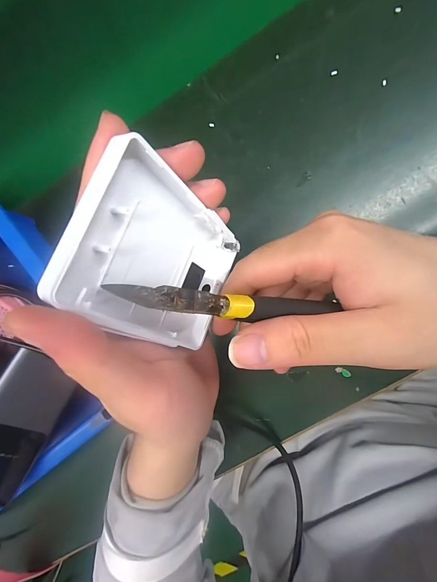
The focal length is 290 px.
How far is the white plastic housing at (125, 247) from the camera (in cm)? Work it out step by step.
Edges: (141, 135), (57, 308)
True span ≈ 8.8 cm
Span in the image = √((141 - 57)² + (308 - 135)²) = 192 px
Distance = focal length · true span / span in the image = 290 · 8.8 / 192 = 13.3 cm
